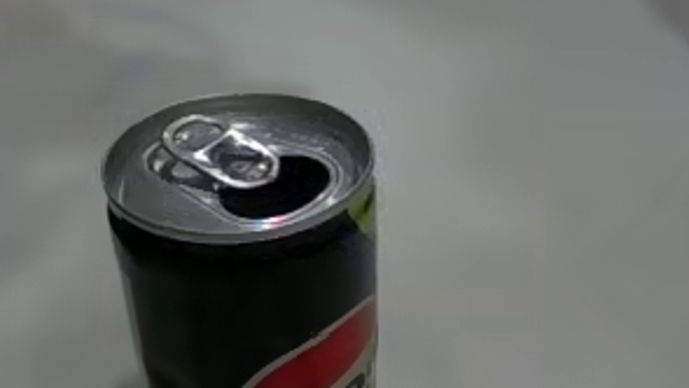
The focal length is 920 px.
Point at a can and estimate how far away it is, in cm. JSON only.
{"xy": [246, 333], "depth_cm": 16.6}
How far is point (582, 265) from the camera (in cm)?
31.2
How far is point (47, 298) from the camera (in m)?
0.300
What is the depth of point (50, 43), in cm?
45.9
